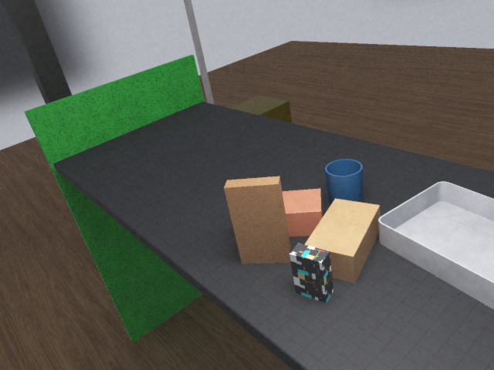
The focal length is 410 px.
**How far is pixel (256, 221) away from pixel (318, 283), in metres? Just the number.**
0.15

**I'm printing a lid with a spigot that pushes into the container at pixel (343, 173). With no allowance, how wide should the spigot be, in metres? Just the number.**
0.07

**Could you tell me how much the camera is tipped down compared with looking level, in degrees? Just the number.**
29

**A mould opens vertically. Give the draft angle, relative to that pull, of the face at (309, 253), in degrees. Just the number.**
90

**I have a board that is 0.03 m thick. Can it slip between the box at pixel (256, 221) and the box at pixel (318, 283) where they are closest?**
yes

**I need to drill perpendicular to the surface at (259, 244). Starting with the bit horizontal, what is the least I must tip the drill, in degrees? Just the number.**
0

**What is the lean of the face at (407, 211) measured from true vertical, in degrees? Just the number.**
0

